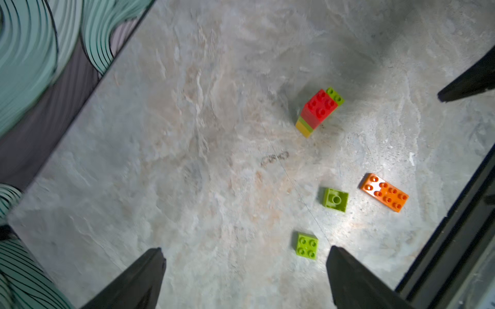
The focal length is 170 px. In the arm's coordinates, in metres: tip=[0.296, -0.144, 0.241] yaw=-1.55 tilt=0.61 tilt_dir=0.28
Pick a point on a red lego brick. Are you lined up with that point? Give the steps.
Red lego brick: pixel (320, 106)
Where the gripper would land, going straight down: (267, 201)
Offset right in the picture ≈ 0.081 m
Offset up in the picture ≈ 0.130 m
Picture right, in the arm's axes = (cos(yaw), sin(yaw)) = (cos(-1.55), sin(-1.55)) = (0.021, -1.000)
Picture up, in the arm's axes = (-sin(yaw), cos(yaw)) = (1.000, 0.021)
Move = offset right · picture right + offset up · picture up = 0.081 · (0.021, -1.000) + 0.130 · (1.000, 0.021) = (0.132, -0.078) m
Goal = tip + move = (0.296, -0.144) + (0.132, -0.078) = (0.428, -0.222) m
Distance to move = √(0.132² + (-0.078)²) = 0.153 m
Lined up (within 0.02 m)? 0.153 ≥ 0.02, so no
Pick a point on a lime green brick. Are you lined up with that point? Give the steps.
Lime green brick: pixel (306, 249)
Where the gripper would land, going straight down: (267, 201)
Offset right in the picture ≈ 0.068 m
Offset up in the picture ≈ -0.071 m
Picture right, in the arm's axes = (cos(yaw), sin(yaw)) = (cos(-1.55), sin(-1.55)) = (0.021, -1.000)
Picture up, in the arm's axes = (-sin(yaw), cos(yaw)) = (1.000, 0.021)
Move = offset right · picture right + offset up · picture up = 0.068 · (0.021, -1.000) + (-0.071) · (1.000, 0.021) = (-0.070, -0.069) m
Goal = tip + move = (0.296, -0.144) + (-0.070, -0.069) = (0.226, -0.213) m
Distance to move = √((-0.070)² + (-0.069)²) = 0.098 m
Lined up (within 0.02 m)? 0.098 ≥ 0.02, so no
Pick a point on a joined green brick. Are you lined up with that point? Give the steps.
Joined green brick: pixel (336, 197)
Where the gripper would land, going straight down: (267, 201)
Offset right in the picture ≈ 0.119 m
Offset up in the picture ≈ 0.010 m
Picture right, in the arm's axes = (cos(yaw), sin(yaw)) = (cos(-1.55), sin(-1.55)) = (0.021, -1.000)
Picture up, in the arm's axes = (-sin(yaw), cos(yaw)) = (1.000, 0.021)
Move = offset right · picture right + offset up · picture up = 0.119 · (0.021, -1.000) + 0.010 · (1.000, 0.021) = (0.012, -0.119) m
Goal = tip + move = (0.296, -0.144) + (0.012, -0.119) = (0.308, -0.263) m
Distance to move = √(0.012² + (-0.119)²) = 0.120 m
Lined up (within 0.02 m)? 0.120 ≥ 0.02, so no
